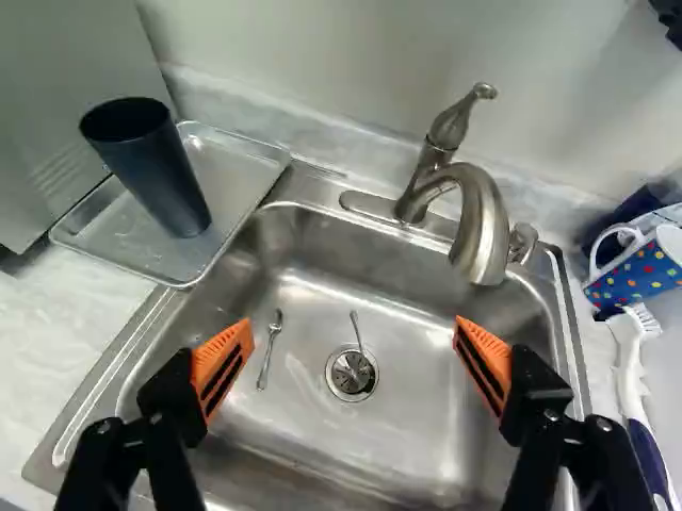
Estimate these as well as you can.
In a left-right flipped copy of this picture, which side would the dotted blue mug be on relative to the faucet, right or left?
Left.
Which way, right or left in the camera view, would the cup need to slide to close the horizontal gap with the dotted blue mug?
Right.
If both were identical tools, which would look larger to this wrist camera, the dotted blue mug or the faucet?
The faucet.
To tow the faucet farther from the cup, which way should the robot drag it, right or left?
Right.
